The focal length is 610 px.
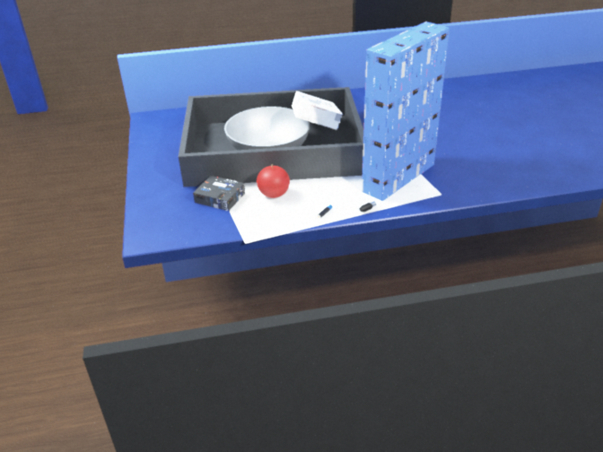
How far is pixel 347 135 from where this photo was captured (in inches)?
58.28

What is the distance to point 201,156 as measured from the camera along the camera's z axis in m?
1.282

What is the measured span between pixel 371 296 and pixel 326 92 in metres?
0.730

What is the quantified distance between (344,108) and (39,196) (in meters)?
1.516

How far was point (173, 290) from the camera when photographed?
2023mm

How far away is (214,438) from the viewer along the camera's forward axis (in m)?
0.918

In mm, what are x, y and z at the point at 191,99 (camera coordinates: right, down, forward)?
(-268, -308, 1500)

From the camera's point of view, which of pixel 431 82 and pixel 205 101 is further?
pixel 205 101

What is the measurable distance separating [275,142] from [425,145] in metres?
0.364

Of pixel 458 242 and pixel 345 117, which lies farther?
pixel 458 242

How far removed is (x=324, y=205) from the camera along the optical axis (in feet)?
4.099

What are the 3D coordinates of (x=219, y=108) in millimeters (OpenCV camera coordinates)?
(-205, -292, 1532)

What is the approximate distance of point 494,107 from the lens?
159.0 cm

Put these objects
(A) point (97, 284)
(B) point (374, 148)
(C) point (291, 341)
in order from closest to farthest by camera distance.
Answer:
(C) point (291, 341) → (B) point (374, 148) → (A) point (97, 284)

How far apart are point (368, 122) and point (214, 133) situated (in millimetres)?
478

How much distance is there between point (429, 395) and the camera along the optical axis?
0.962 m

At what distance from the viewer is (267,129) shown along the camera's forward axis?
1.474 metres
